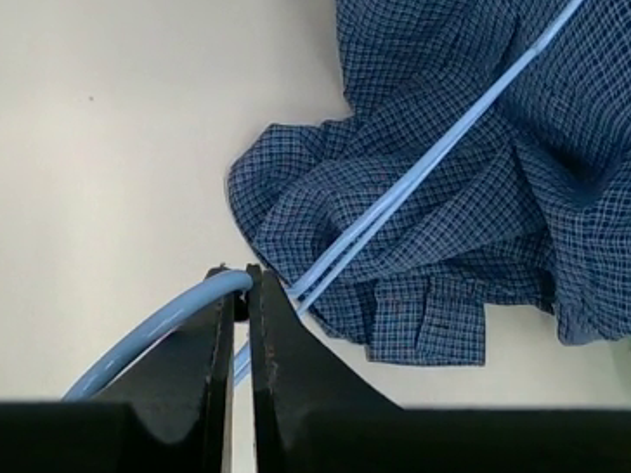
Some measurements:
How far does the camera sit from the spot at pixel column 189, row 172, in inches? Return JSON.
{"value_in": 23.9}
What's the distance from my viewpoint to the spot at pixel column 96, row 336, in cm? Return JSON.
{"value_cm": 54.6}
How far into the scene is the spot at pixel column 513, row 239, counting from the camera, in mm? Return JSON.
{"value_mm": 576}
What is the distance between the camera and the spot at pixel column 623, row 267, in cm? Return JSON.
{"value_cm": 41.3}
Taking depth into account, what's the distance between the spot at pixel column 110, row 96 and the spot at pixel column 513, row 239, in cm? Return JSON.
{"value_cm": 38.5}
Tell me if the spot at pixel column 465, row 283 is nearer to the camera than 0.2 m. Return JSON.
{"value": false}
